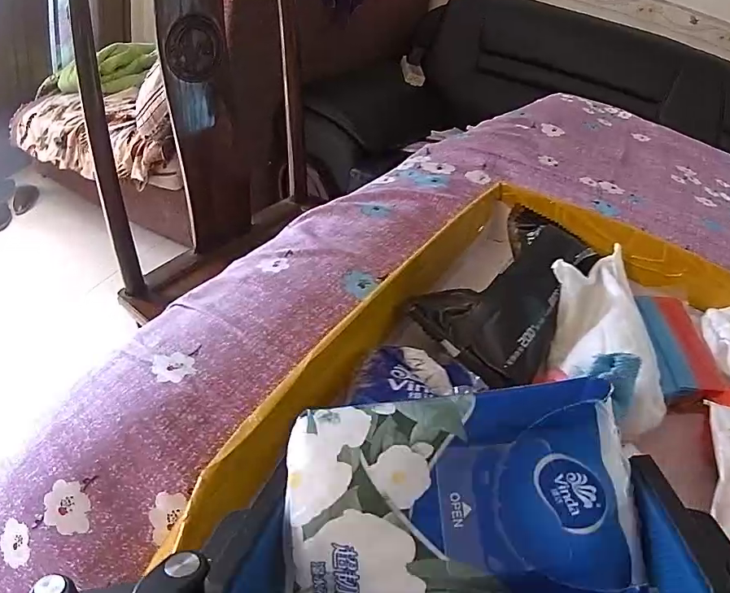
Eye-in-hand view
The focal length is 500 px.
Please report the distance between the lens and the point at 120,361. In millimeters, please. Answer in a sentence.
From the lens, the point at 120,361 is about 231 millimeters away.
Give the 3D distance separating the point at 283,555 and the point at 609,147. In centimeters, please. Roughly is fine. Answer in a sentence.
A string stretched from the point at 283,555 to the point at 609,147 would measure 58 centimeters.
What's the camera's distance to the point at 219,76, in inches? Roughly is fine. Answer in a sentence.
The range from the camera to the point at 219,76 is 28 inches.
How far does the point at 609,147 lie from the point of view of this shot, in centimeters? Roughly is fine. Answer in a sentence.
The point at 609,147 lies at roughly 53 centimeters from the camera.
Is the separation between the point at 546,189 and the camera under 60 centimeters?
yes
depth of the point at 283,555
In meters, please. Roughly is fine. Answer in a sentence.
In camera coordinates, the point at 283,555 has a depth of 0.09 meters.
